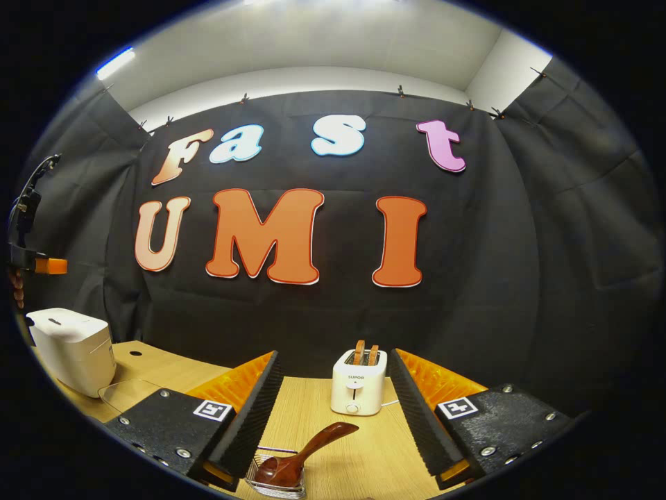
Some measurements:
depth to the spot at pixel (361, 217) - 65.4 centimeters
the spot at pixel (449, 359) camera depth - 57.2 centimeters
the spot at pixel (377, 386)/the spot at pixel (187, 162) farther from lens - the spot at pixel (187, 162)
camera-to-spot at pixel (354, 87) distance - 81.7 centimeters
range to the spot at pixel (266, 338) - 63.2 centimeters
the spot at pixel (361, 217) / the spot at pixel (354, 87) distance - 82.2 centimeters
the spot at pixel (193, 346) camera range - 63.6 centimeters
